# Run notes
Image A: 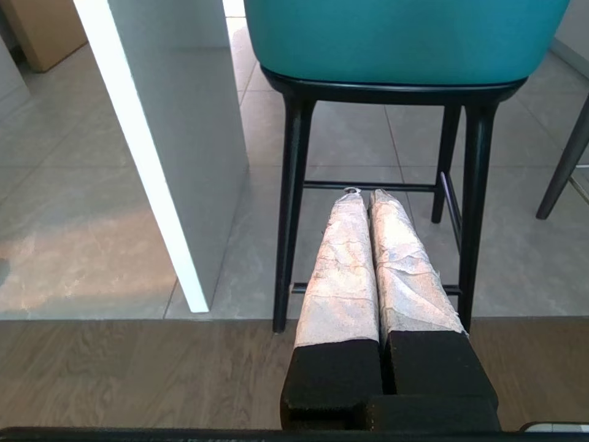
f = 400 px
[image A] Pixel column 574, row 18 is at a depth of 181.3 centimeters.
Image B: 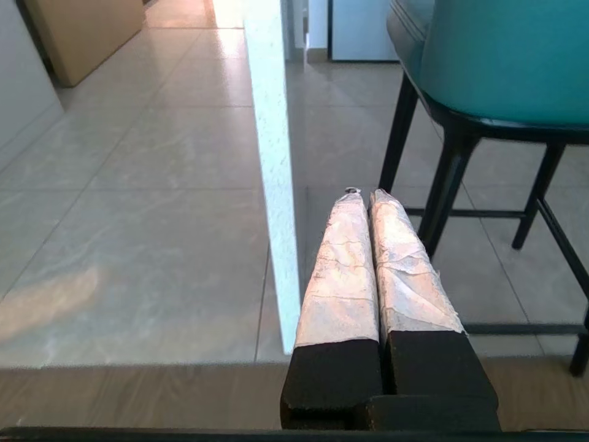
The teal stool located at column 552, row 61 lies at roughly 35.4 centimeters from the camera.
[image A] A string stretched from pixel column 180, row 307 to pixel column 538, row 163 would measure 121.7 centimeters.
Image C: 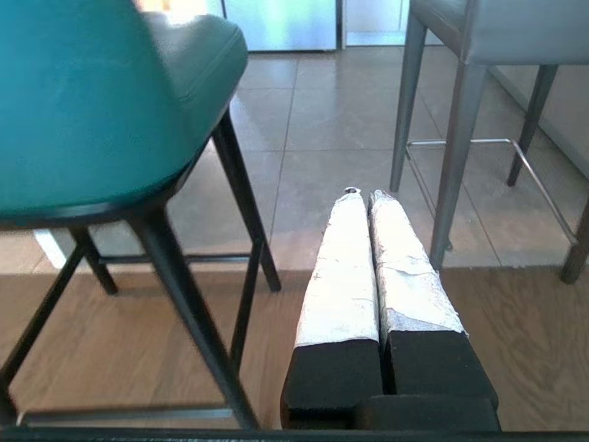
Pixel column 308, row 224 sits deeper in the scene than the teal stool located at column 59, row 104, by 87.7 centimeters.
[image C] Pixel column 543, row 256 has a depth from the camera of 98.5 centimeters.
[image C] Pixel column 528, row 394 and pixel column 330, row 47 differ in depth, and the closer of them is pixel column 528, row 394.
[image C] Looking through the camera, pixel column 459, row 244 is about 104.1 centimeters away.
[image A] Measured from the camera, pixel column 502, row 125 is 149.6 centimeters away.
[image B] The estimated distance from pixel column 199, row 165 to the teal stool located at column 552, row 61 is 118.8 centimeters.
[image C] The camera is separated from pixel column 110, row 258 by 91.7 centimeters.
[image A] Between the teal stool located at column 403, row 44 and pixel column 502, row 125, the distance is 128.6 centimeters.
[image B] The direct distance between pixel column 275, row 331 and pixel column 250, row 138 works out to 88.4 centimeters.
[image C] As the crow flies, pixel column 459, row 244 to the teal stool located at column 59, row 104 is 98.4 centimeters.
